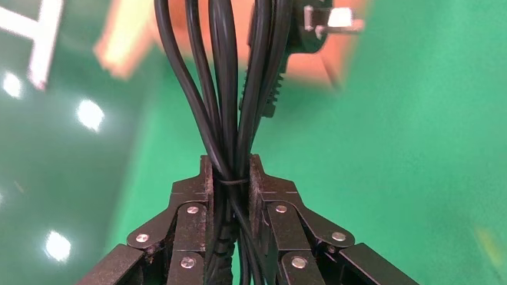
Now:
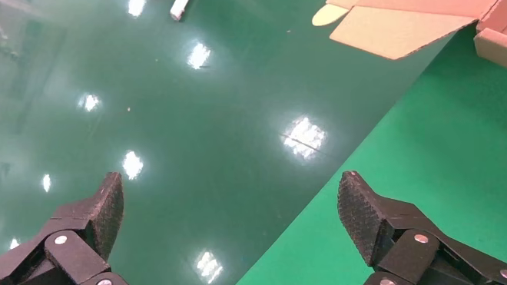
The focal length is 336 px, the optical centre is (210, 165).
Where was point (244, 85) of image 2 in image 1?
[57, 150]
